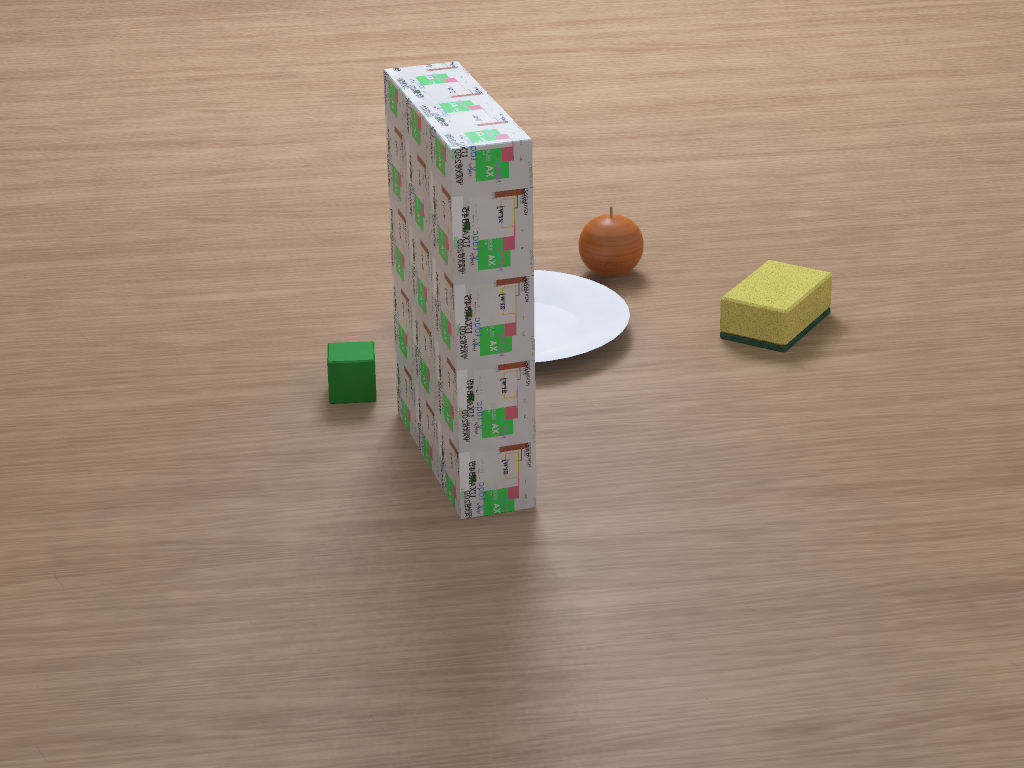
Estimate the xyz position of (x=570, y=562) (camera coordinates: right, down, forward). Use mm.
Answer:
(43, 130, 1627)

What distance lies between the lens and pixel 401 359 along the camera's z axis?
1.807 metres

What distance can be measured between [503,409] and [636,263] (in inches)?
18.49

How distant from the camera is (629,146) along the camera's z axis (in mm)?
2426

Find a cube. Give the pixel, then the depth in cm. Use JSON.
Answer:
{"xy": [351, 372], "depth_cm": 185.5}

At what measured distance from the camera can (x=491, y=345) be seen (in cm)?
163.1

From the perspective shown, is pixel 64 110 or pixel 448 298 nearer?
pixel 448 298

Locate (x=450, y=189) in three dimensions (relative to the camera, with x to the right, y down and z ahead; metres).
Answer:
(-0.043, -0.137, 1.573)

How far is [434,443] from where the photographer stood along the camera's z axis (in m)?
1.735

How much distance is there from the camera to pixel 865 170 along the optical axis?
2.348 metres

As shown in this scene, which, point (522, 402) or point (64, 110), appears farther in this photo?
point (64, 110)

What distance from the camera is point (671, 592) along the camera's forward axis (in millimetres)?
1587

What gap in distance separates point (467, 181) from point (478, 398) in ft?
0.561

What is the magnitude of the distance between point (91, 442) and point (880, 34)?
1.347 metres

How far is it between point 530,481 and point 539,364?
10.16 inches

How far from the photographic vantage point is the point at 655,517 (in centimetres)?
168.5

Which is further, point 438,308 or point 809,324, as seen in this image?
point 809,324

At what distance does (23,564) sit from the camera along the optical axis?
5.368 feet
